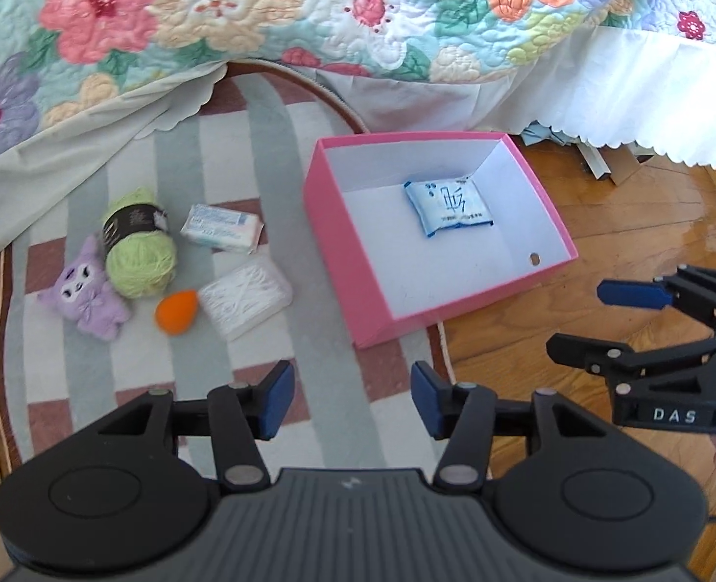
Prompt: Is the purple plush at x=83, y=295 further back in the scene than the blue-and-white tissue pack at x=448, y=207? (Y/N)
Response: N.

Prompt: Depth order question: does the green yarn ball at x=139, y=251 come after pixel x=527, y=522 going away from the camera? (Y/N)
Response: Y.

Prompt: How far into the scene is the striped rug at x=325, y=338, counting from the camera?
Response: About 398 mm.

